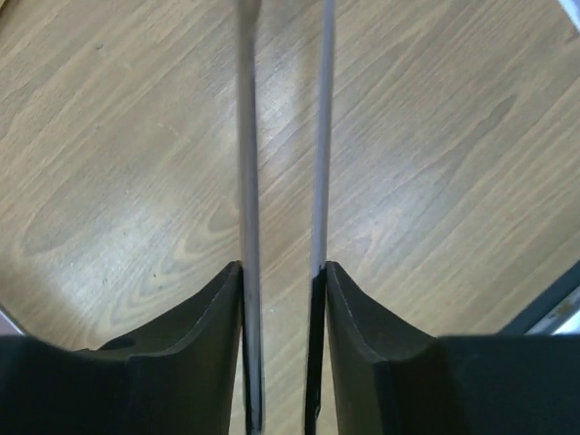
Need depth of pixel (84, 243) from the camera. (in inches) 10 inches, roughly.
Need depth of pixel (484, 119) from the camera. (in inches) 10 inches, roughly.
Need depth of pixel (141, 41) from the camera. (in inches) 9 inches, roughly.
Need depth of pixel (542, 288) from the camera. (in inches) 10 inches, roughly.
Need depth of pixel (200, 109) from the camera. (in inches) 9 inches, roughly.
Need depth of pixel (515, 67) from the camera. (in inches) 10 inches, roughly.
